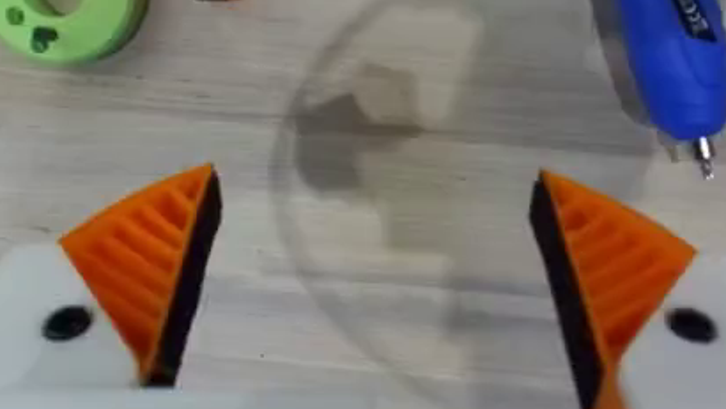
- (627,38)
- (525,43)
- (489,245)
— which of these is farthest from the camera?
(489,245)

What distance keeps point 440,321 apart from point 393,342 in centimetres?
3.1

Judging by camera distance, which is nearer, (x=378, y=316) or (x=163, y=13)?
(x=163, y=13)

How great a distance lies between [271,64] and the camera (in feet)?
1.193

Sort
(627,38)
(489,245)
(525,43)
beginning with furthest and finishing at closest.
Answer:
(489,245) → (525,43) → (627,38)

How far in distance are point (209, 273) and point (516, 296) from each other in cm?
18.4

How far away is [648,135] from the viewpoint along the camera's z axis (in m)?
0.364

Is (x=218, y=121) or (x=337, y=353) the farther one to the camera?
(x=337, y=353)

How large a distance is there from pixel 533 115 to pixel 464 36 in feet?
0.196

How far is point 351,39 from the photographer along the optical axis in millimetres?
358

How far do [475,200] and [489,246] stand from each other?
0.096 ft

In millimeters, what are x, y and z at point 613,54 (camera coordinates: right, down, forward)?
(139, -84, 354)

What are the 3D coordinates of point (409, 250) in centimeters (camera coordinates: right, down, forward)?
(2.8, 2.7, 38.7)

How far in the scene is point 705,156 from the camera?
34.4 centimetres

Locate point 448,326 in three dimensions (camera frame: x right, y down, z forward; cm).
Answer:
(5.2, 7.3, 39.8)

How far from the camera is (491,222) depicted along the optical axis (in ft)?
1.249

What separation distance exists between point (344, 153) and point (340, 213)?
3.6 centimetres

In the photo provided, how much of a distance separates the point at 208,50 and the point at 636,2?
0.229m

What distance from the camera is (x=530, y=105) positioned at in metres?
0.363

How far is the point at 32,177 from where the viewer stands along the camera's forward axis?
38.7 cm

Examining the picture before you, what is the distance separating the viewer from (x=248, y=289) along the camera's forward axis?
398 millimetres

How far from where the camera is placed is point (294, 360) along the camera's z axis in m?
0.408
